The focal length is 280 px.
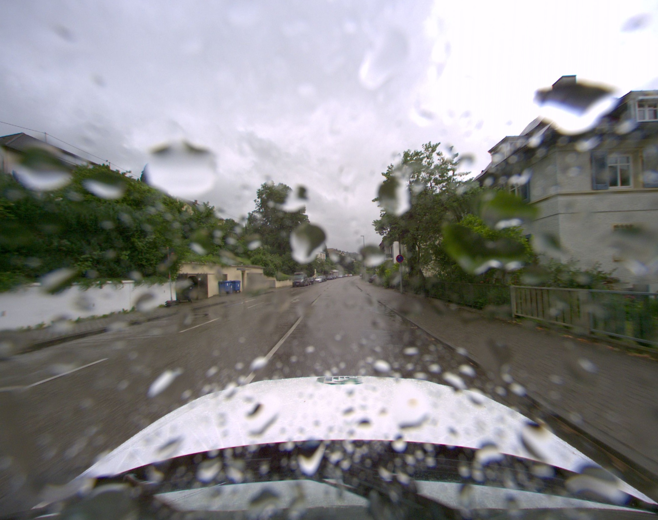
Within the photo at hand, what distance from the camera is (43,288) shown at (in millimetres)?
10245

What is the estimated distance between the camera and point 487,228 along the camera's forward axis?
8.93m

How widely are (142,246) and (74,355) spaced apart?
6.20m

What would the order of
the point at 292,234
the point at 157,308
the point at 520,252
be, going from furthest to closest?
the point at 292,234
the point at 157,308
the point at 520,252

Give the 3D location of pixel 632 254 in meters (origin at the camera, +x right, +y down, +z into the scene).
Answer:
(11.93, -0.19, 10.62)

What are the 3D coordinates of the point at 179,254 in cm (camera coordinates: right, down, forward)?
(-954, -33, 1800)

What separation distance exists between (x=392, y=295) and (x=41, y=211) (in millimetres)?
17531

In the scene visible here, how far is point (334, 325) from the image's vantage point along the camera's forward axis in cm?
835

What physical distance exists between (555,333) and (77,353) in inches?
624

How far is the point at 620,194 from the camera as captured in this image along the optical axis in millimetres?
10696

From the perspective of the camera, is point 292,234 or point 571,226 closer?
point 571,226

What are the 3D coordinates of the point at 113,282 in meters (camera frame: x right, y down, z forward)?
(-10.01, 1.06, 13.11)

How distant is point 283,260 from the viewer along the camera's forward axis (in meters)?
54.9

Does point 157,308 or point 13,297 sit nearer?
point 13,297

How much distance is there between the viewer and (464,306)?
10.5 m

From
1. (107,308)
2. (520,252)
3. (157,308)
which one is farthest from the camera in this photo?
(157,308)

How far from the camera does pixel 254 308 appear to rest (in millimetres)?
13943

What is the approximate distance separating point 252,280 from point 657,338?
36.8m

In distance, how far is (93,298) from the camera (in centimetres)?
1219

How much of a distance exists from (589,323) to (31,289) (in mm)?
16074

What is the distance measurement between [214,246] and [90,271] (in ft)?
59.3

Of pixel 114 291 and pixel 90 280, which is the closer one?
pixel 90 280

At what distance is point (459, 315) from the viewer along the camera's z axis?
8.93m
